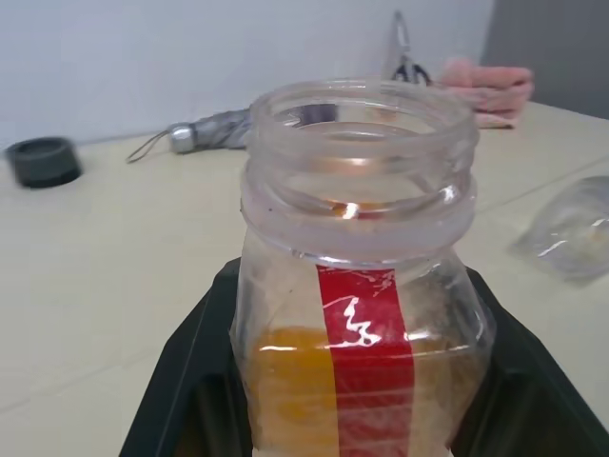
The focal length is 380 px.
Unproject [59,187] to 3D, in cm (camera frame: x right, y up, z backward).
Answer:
(-26.1, 4.6, -38.8)

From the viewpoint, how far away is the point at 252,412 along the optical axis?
0.064m

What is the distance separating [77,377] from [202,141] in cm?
32.6

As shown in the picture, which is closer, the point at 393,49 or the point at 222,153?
the point at 222,153

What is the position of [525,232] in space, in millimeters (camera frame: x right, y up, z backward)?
(190, -2, -328)

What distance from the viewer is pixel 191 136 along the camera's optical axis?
0.454m

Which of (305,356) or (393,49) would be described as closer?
(305,356)

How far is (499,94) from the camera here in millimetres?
546

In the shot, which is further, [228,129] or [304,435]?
[228,129]

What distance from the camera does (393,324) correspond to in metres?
0.061

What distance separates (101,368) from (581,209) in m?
0.321

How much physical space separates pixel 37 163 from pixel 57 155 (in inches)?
0.77

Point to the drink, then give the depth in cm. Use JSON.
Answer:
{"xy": [296, 382], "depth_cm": 6.0}

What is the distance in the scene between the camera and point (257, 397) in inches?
2.46

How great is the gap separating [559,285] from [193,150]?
1.331 feet

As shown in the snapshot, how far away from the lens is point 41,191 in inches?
14.85

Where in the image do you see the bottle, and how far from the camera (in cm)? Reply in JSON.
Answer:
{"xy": [357, 287], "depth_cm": 6.4}

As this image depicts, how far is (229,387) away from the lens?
0.060m

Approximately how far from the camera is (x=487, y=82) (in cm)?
54.5
